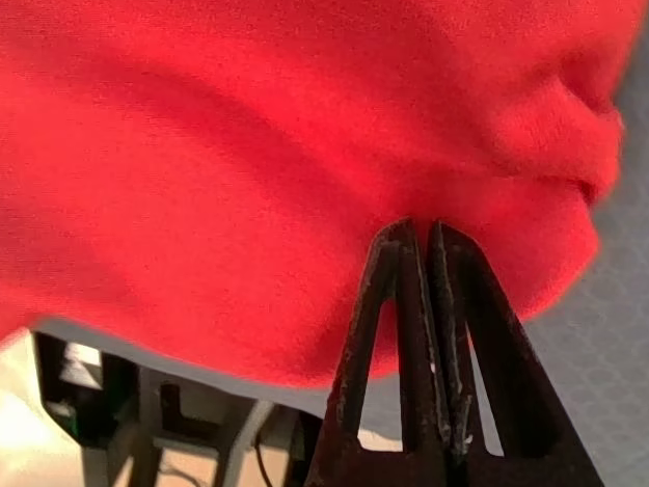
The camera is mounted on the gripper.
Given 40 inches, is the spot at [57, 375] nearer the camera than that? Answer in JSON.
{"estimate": true}
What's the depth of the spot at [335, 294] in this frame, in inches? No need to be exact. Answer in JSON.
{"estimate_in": 5}
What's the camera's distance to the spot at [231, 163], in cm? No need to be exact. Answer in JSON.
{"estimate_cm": 12}
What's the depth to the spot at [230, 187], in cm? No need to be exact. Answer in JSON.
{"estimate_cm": 12}
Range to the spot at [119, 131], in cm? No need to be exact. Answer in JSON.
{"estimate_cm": 12}
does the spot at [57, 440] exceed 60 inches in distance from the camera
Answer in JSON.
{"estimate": false}
